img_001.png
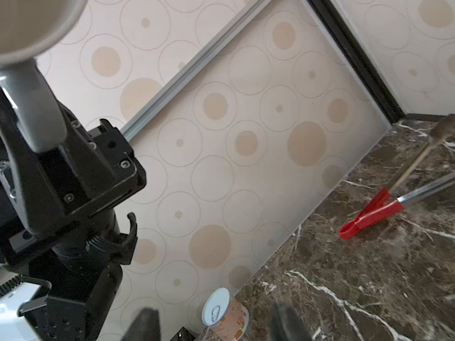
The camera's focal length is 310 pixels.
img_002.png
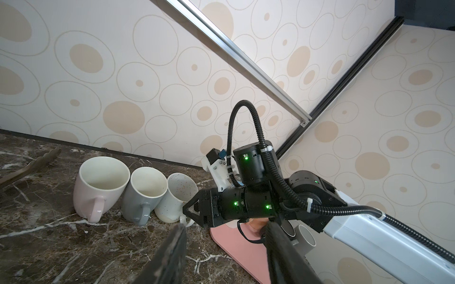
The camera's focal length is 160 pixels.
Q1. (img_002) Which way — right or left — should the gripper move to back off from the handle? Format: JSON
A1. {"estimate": "right"}

